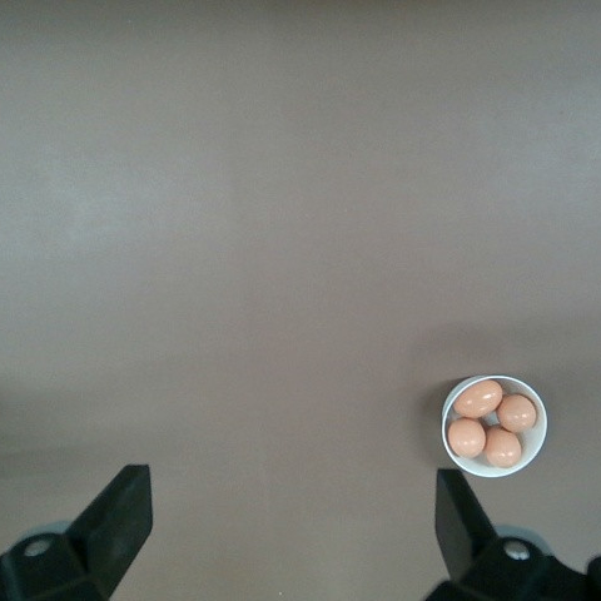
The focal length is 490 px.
Should a rope on the white bowl at (531, 438) be pulled rightwards to centre it in the frame? Format: JSON
Answer:
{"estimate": "no"}
Pushing it away from the image centre, which direction does the egg at (465, 432) go: right or left? Format: JSON
Answer:
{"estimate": "right"}
Facing the same way as the lens, would the white bowl at (531, 438) be off to your right or left? Format: JSON
Answer:
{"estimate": "right"}
